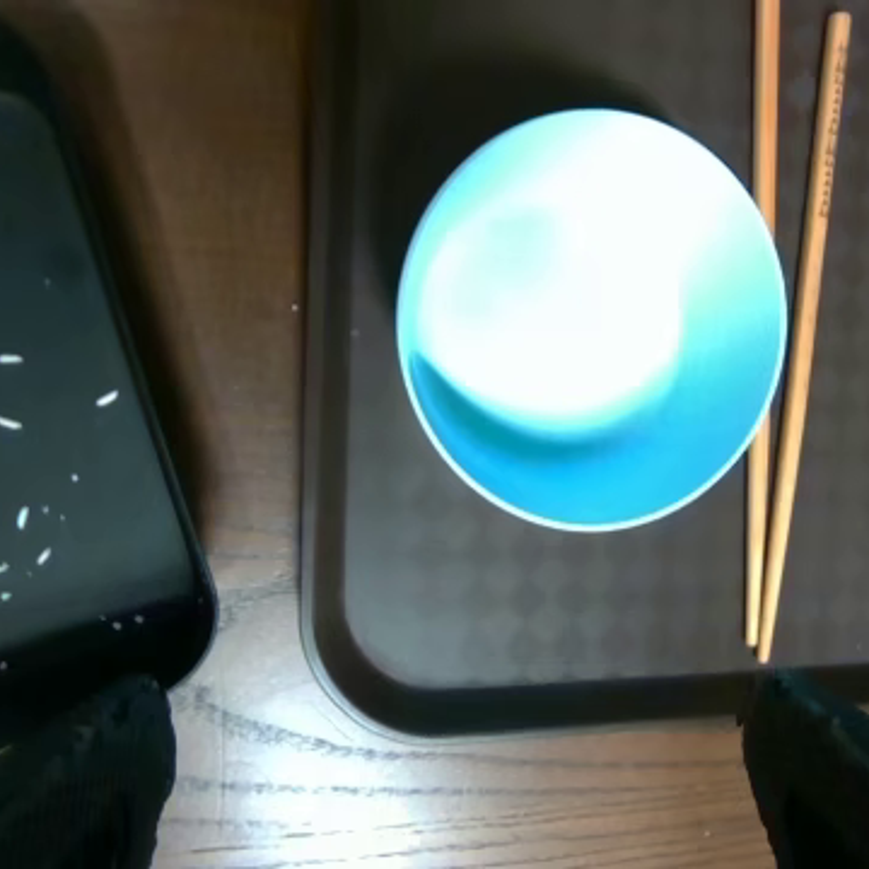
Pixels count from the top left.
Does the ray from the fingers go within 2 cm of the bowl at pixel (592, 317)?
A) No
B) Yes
A)
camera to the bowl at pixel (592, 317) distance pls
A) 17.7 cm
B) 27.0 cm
B)
